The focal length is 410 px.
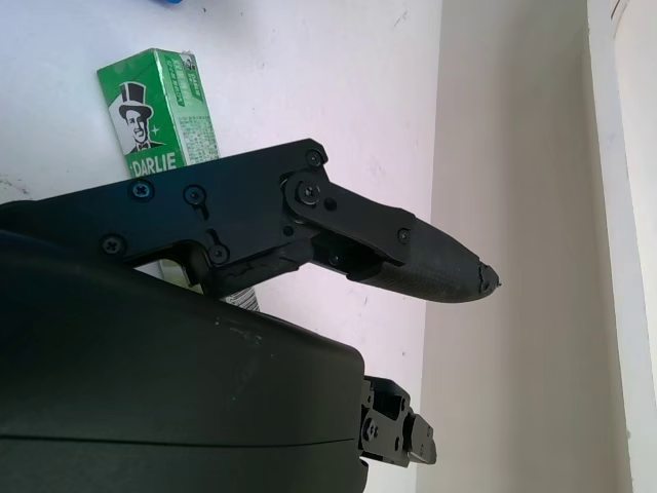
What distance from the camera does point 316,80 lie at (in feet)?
1.21

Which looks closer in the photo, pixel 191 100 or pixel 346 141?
pixel 191 100

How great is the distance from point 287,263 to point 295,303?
0.788 feet

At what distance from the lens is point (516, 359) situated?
0.53 meters

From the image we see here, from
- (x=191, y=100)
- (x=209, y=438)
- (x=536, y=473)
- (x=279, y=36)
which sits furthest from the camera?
(x=536, y=473)

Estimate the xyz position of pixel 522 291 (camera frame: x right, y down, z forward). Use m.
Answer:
(0.254, 0.060, 0.552)

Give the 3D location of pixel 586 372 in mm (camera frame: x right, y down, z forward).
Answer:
(309, 154, 494)

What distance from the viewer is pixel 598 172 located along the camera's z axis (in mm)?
561

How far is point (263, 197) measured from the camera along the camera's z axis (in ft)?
0.27

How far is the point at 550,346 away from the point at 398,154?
31.7 centimetres

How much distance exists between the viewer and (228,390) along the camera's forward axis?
67mm

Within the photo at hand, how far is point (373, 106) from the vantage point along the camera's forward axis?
1.546 ft

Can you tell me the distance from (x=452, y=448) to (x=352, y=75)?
0.47 m

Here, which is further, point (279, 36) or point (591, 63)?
point (591, 63)

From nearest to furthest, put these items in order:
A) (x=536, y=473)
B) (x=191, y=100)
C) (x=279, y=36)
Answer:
1. (x=191, y=100)
2. (x=279, y=36)
3. (x=536, y=473)

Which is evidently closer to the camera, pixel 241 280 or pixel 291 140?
pixel 241 280

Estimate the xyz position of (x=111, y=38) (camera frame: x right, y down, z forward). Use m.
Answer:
(-0.111, -0.103, 0.197)

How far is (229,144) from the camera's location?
0.26 meters

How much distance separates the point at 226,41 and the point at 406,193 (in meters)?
0.33

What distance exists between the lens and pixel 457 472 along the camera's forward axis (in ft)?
1.69

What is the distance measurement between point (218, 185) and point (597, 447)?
1.850 ft

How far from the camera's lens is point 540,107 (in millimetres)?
629

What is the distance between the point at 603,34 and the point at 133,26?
68.5 cm
